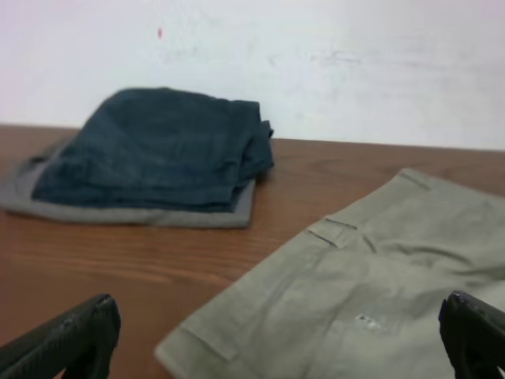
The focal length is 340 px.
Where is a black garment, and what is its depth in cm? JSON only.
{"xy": [167, 152], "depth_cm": 44.5}
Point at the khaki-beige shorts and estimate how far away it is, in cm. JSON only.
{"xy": [291, 303], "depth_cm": 29.2}
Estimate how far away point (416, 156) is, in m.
0.583
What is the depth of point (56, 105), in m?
0.588
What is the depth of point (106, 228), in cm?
37.7
